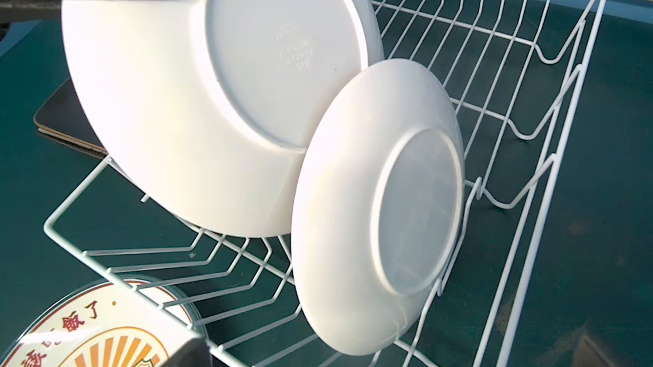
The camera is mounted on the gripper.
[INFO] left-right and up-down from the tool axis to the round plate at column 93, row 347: left by 26.2cm, down by 21.3cm
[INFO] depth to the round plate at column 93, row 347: 33.6cm
